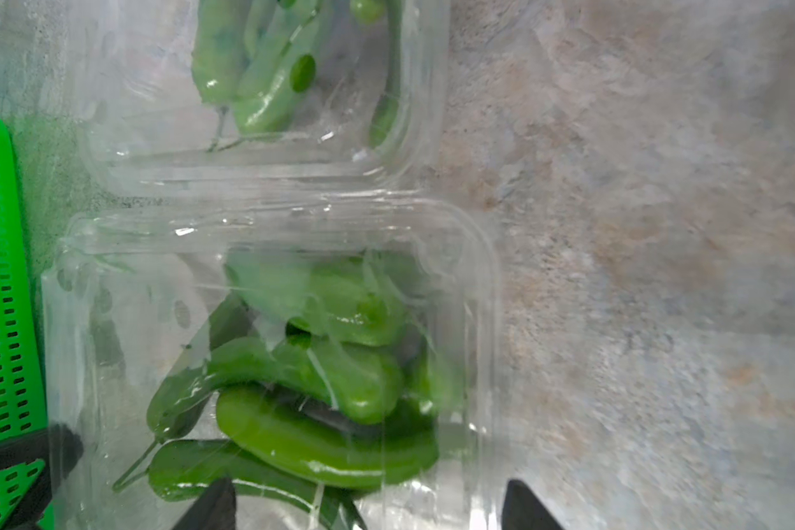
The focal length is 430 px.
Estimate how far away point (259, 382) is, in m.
0.160
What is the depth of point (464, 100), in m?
0.156
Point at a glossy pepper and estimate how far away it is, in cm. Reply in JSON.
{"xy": [297, 444], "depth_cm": 14.6}
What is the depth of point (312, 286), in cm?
14.2
